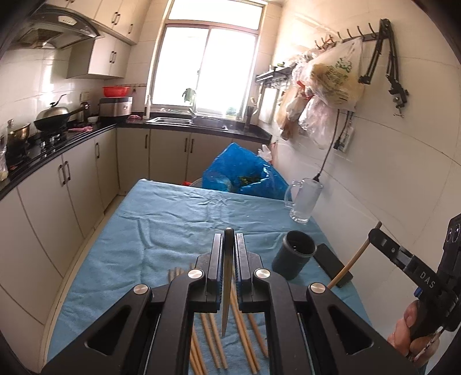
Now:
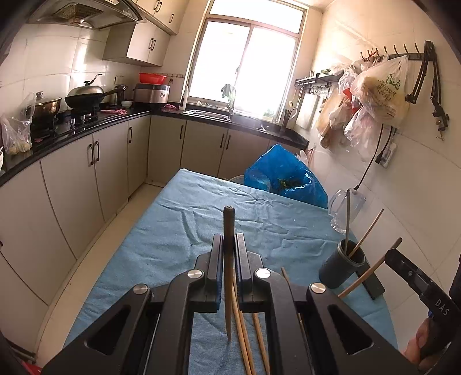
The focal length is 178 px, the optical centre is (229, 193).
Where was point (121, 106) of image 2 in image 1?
[87, 122]
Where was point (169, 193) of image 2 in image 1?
[127, 204]
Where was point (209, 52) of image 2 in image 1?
[169, 58]
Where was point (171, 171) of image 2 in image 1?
hidden
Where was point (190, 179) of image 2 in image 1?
[147, 189]
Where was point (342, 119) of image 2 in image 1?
[298, 109]
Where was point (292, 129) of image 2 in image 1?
[256, 124]
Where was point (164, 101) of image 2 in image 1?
[128, 112]
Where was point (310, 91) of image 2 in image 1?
[270, 86]
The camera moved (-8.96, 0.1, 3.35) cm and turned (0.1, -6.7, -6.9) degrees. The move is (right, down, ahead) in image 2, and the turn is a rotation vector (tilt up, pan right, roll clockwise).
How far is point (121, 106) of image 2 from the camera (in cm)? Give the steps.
Match in image 1: (87, 122)
Lens distortion: too large to triangulate
Depth ~ 127.8 cm
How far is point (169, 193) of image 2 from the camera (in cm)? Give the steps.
Match in image 1: (127, 204)
Lens distortion: too large to triangulate
Depth ~ 49.6 cm
